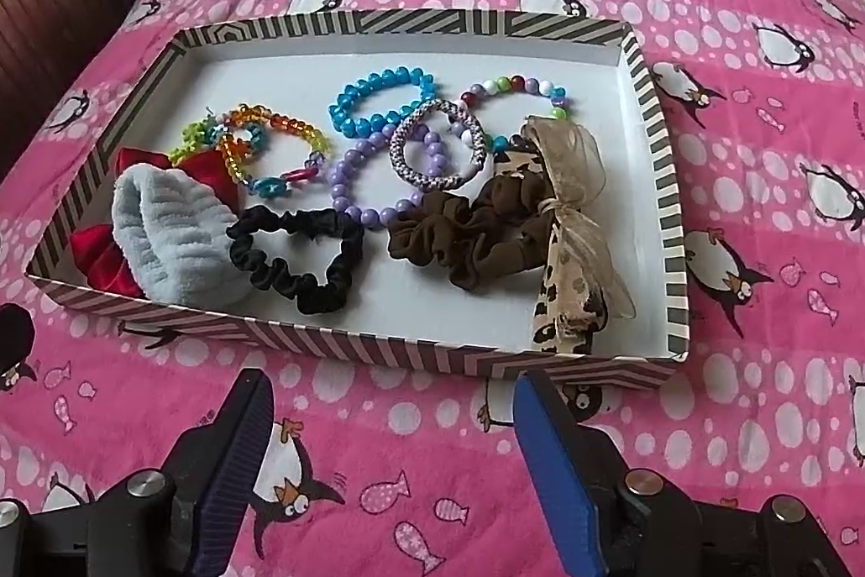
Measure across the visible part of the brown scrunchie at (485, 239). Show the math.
Physical size ≈ 7.2 cm
Edge pixels: (395, 258), (545, 213)
Size in the image = √((545 − 395)² + (258 − 213)²) = 157 px
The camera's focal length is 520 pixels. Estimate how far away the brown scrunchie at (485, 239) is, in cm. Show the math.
Distance from the camera = focal length × physical size ÷ size in the image = 520 × 7.2 ÷ 157 = 23.8 cm
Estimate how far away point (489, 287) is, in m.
0.234
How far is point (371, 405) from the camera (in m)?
0.214
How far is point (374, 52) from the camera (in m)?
0.345
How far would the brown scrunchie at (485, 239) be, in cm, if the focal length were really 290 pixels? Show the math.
Distance from the camera = focal length × physical size ÷ size in the image = 290 × 7.2 ÷ 157 = 13.3 cm
